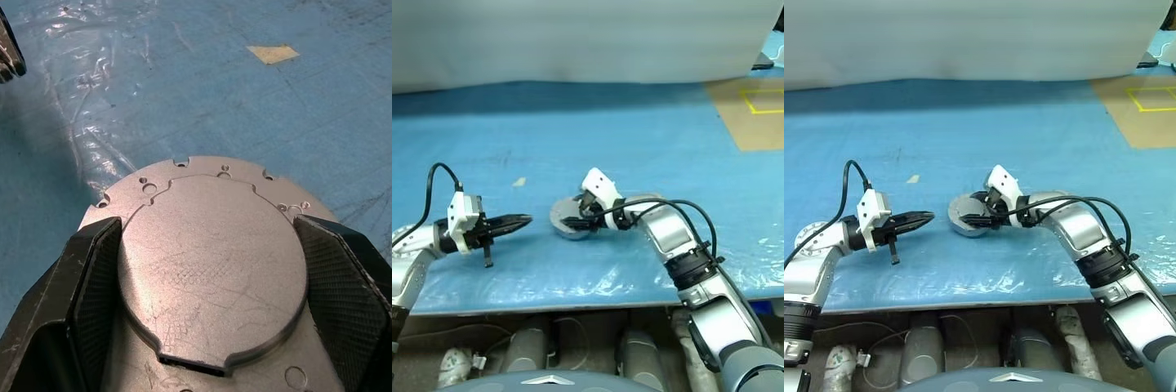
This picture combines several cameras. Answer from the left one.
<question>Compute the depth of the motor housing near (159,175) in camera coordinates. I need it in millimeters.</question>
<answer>117 millimeters.</answer>
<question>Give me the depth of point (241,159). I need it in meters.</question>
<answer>Around 0.173 meters.</answer>
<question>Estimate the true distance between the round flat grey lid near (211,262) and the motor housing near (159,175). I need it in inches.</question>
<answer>My estimate is 1.6 inches.</answer>
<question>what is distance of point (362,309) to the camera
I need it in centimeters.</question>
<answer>6.9 centimeters from the camera.</answer>
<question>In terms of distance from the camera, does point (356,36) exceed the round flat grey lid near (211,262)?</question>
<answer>yes</answer>
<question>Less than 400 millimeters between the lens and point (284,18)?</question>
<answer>yes</answer>
